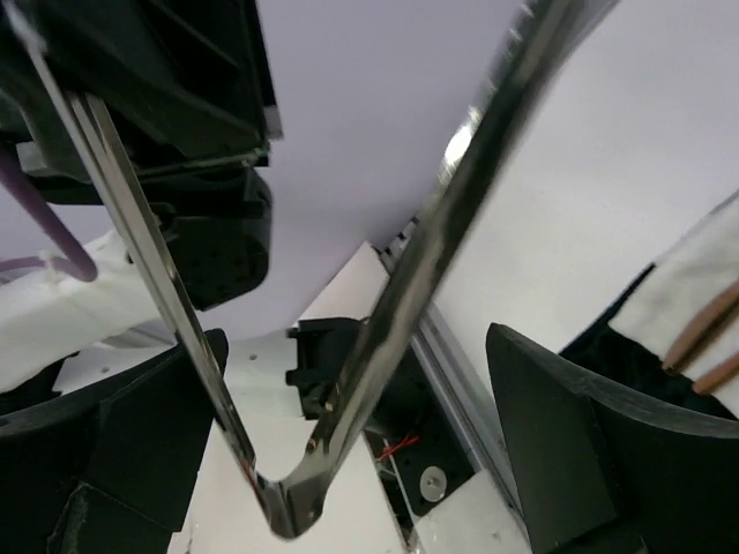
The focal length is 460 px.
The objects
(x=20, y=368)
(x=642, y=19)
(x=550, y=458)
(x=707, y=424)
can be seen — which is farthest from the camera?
(x=642, y=19)

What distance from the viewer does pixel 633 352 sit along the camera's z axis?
32.1 centimetres

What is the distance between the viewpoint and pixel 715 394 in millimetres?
275

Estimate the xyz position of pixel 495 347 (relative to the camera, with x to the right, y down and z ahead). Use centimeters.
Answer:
(3.8, 2.1, 14.0)

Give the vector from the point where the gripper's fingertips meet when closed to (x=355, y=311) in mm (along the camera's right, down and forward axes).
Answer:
(-18, 23, 485)

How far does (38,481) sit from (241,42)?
0.127 meters

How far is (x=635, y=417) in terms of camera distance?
0.073 meters

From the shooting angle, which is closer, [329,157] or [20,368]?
[20,368]

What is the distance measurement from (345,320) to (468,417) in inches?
5.73

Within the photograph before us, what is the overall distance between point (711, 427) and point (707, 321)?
288 mm

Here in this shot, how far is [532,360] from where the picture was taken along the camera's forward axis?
0.108m

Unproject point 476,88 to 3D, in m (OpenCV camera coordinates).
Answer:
(0.136, -0.250, 0.592)

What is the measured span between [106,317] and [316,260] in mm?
404

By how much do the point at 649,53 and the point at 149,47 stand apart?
507 mm

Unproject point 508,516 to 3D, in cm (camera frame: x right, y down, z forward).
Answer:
(10.6, 18.2, 34.9)

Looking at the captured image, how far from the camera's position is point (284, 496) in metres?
0.161

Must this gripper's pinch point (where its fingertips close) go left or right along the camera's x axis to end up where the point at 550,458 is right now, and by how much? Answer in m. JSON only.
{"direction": "right", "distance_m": 0.044}

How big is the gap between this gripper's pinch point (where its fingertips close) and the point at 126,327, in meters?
0.222

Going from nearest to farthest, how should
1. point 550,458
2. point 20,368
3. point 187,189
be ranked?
point 550,458, point 187,189, point 20,368

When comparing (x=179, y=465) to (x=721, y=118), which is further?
(x=721, y=118)

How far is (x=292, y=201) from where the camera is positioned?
621 millimetres

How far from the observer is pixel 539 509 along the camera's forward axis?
104 mm

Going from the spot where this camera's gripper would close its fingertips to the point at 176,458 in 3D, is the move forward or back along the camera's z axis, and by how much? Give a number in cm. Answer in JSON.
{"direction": "back", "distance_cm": 3.9}

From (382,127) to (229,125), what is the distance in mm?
498

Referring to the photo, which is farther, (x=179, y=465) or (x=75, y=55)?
(x=179, y=465)

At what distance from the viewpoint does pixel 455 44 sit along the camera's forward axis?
55.5 centimetres

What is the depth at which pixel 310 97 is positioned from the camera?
550 mm
